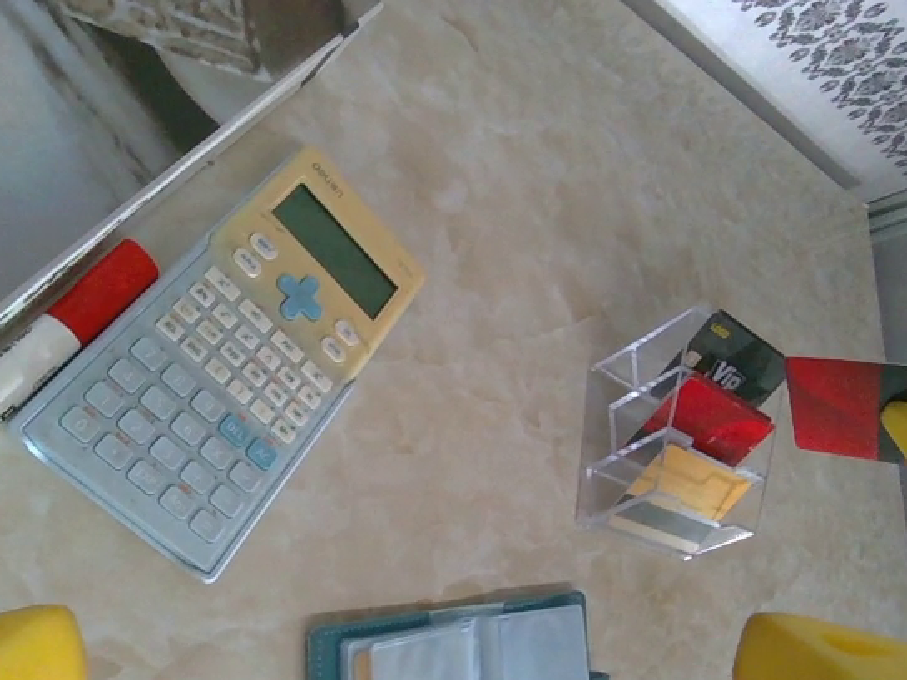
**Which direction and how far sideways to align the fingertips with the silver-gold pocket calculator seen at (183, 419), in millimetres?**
left 75 millimeters

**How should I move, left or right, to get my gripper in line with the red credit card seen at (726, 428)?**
right

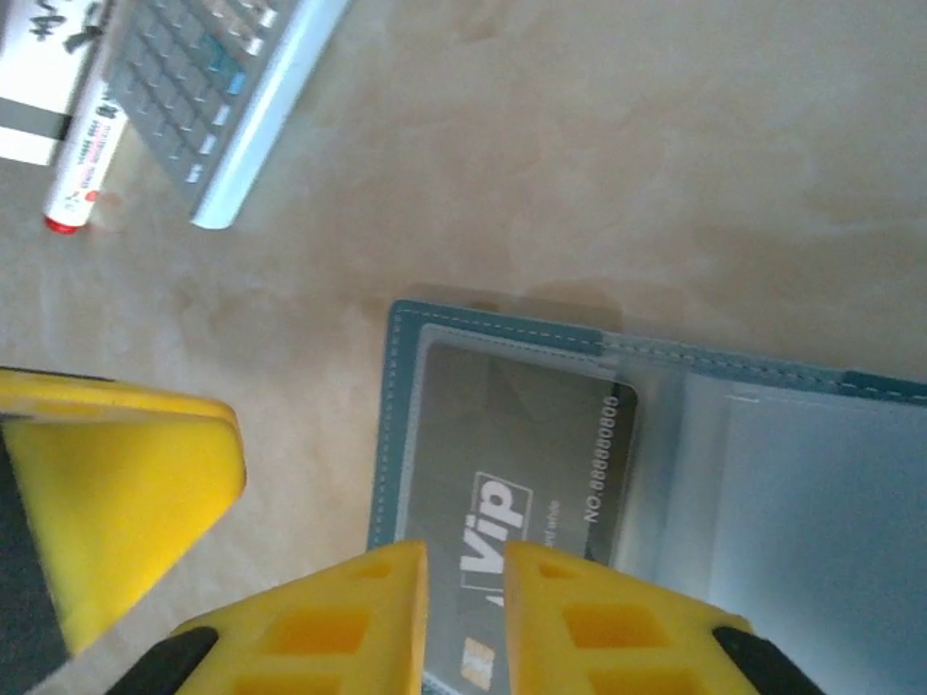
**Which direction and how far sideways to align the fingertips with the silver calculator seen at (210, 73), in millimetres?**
left 77 millimeters

